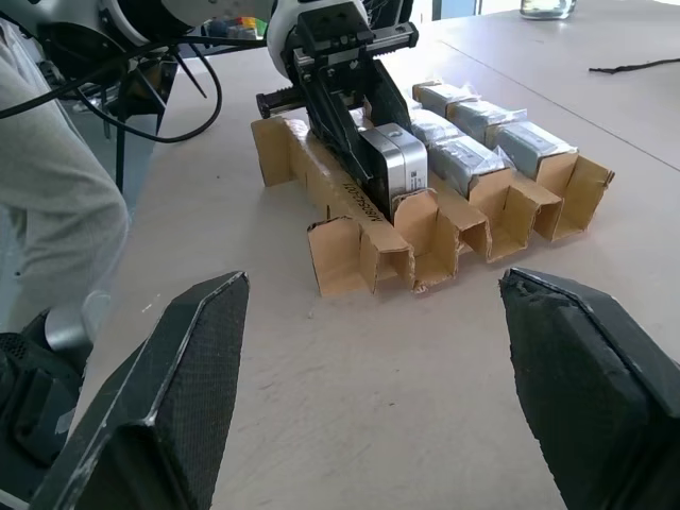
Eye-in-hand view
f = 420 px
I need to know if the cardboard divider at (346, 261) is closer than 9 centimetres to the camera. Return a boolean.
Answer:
False
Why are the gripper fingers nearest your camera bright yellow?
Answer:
They aren't yellow; they're black.
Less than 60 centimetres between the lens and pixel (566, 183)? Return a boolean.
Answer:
True
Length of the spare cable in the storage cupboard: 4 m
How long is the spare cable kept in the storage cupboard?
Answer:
4 m
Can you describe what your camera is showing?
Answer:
Between my two dark gripper fingers, I see another robotic gripper at a folded cardboard holder of silvery rectangular items on a light-coloured table.
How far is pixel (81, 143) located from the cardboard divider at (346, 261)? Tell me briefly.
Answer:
Somewhere around 74.1 centimetres.
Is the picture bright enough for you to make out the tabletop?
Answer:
Yes, the scene is well lit and the tabletop shows clearly.
